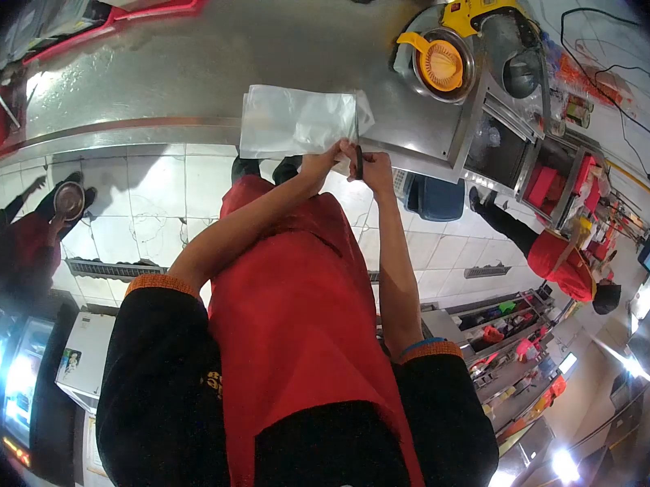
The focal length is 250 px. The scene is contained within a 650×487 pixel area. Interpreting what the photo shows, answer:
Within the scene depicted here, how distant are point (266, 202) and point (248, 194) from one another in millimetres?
132

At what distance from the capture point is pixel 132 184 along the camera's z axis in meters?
1.16

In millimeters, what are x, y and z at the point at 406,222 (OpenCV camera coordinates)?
(637, -164, 1877)

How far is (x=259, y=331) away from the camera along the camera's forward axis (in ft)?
0.79

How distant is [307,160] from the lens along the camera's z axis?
475mm

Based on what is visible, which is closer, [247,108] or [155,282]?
[155,282]

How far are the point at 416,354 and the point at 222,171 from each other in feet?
4.21

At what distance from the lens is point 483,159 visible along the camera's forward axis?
95.4cm

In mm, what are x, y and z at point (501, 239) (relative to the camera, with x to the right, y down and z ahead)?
(2056, -51, 2389)

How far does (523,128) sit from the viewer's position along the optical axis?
2.264ft

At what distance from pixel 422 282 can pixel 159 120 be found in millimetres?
2476

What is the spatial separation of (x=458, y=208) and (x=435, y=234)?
88.8cm

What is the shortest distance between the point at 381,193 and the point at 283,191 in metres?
0.19

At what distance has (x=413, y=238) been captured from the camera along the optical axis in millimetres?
1987

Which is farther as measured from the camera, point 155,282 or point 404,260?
point 404,260

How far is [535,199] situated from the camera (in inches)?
53.25

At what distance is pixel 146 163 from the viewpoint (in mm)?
1124

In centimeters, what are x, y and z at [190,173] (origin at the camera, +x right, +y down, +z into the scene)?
(-76.5, -40.0, 124.0)

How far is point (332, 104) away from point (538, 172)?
5.621ft

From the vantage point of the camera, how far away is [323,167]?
48.4 cm
